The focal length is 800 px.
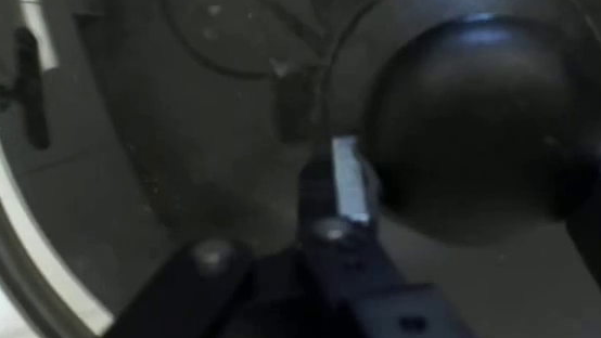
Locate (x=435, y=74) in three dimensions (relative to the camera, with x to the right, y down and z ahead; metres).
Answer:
(0.025, -0.018, 0.147)

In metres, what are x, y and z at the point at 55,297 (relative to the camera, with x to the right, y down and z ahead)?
(-0.066, 0.034, 0.220)

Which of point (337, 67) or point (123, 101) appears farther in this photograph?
point (123, 101)

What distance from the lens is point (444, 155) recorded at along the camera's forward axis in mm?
151

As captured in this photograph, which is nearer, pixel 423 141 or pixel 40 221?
pixel 423 141

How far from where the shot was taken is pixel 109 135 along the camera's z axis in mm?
205

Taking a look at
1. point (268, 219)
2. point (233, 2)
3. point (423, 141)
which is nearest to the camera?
point (423, 141)

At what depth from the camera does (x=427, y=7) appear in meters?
0.15

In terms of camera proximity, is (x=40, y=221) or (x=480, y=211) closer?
(x=480, y=211)

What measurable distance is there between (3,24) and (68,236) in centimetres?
5.8

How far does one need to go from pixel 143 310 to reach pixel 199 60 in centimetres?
9.9

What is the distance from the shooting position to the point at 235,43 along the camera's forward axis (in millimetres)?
194

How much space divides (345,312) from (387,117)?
0.182ft

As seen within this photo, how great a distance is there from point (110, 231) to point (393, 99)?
98mm

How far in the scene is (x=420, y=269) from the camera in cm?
21.0

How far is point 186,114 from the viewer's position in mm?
201

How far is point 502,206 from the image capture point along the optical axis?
154 millimetres

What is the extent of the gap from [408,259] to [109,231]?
7.9 centimetres

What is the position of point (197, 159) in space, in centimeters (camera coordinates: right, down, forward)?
(-2.6, -0.3, 20.6)

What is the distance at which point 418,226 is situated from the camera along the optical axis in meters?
0.16

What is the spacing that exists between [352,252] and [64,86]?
0.357 feet

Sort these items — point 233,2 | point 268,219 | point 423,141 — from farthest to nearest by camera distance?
point 268,219
point 233,2
point 423,141

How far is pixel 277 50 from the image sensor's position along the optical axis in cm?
19.4
